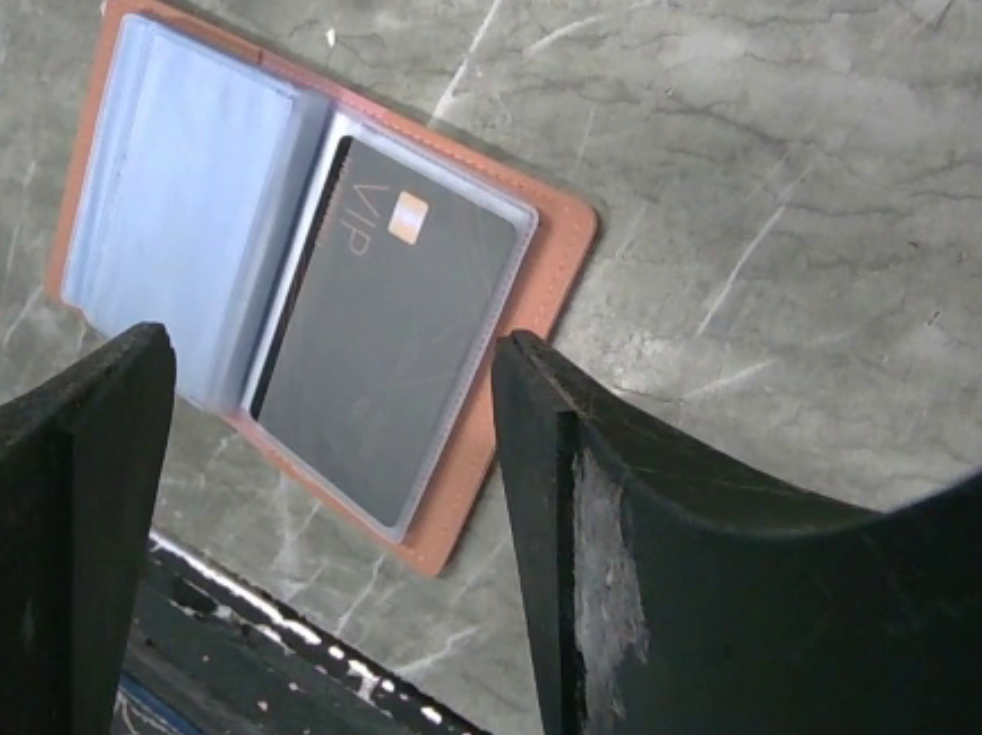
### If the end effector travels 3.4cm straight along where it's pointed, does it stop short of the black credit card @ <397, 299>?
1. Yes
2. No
1

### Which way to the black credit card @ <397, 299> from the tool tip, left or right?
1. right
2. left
1

